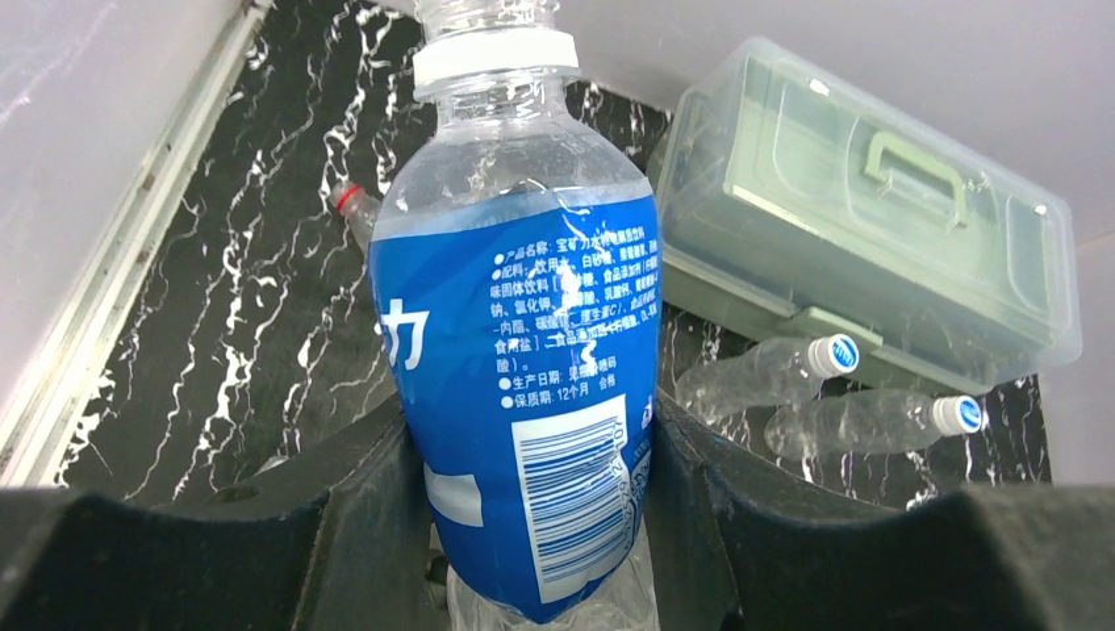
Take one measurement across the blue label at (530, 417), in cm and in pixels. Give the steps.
Physical span ≈ 4.5 cm
Endpoints: (414, 439), (652, 396)
Span in the image = √((652 - 414)² + (439 - 396)²) = 242 px
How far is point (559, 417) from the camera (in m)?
0.10
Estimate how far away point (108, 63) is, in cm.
46.6
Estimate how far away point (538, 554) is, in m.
0.10
